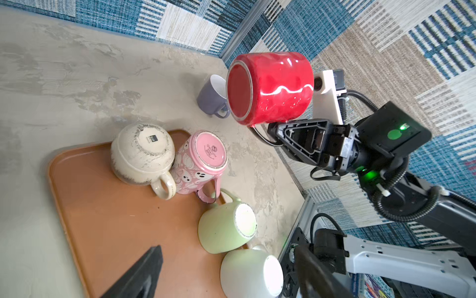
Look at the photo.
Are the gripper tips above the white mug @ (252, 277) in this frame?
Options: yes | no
yes
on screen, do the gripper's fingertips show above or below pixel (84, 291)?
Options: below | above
above
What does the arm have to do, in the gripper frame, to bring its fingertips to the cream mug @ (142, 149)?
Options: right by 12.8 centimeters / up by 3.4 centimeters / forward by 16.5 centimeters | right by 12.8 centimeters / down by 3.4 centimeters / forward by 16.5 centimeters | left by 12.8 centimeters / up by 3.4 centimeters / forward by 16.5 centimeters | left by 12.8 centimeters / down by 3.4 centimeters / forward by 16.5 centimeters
left by 12.8 centimeters / down by 3.4 centimeters / forward by 16.5 centimeters
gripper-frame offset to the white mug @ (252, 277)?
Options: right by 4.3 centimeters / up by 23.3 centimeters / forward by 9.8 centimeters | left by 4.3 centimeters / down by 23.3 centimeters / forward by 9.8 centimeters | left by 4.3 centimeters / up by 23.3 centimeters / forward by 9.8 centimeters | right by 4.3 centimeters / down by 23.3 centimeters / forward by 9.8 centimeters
right by 4.3 centimeters / down by 23.3 centimeters / forward by 9.8 centimeters
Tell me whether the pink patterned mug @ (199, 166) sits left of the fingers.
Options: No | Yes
Yes
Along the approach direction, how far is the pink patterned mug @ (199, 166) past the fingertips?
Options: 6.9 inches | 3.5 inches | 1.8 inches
6.9 inches
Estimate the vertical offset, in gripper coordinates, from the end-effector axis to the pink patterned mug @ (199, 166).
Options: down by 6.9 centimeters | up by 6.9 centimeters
down by 6.9 centimeters
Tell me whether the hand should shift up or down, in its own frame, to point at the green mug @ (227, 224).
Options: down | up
down
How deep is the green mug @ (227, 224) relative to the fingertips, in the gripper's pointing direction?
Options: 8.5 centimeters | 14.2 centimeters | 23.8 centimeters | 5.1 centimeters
14.2 centimeters
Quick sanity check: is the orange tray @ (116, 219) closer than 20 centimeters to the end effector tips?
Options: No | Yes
No
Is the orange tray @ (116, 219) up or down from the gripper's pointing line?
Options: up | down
down
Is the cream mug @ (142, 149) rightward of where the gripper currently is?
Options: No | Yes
No
